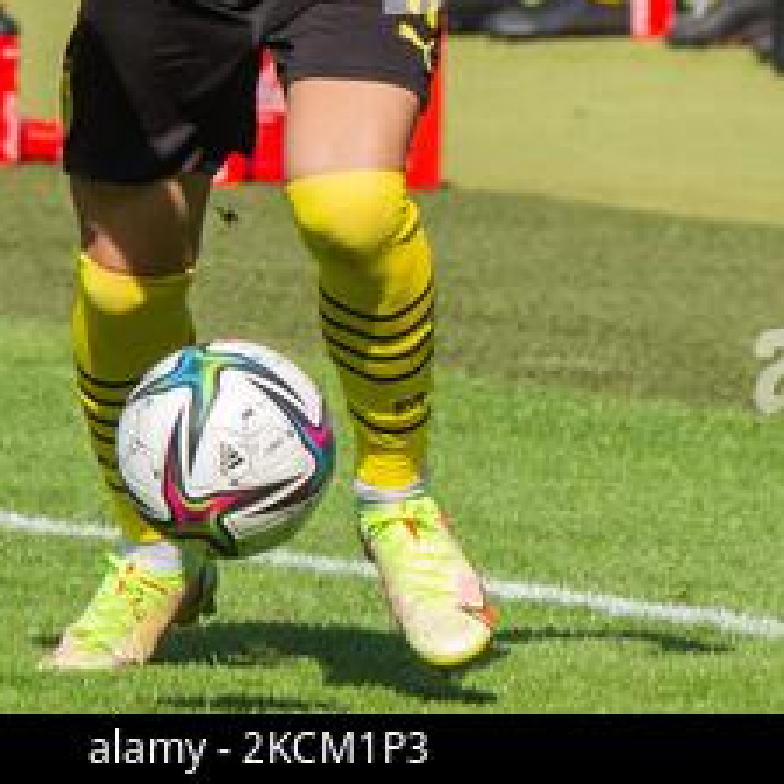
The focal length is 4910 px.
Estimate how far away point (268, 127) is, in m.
12.58
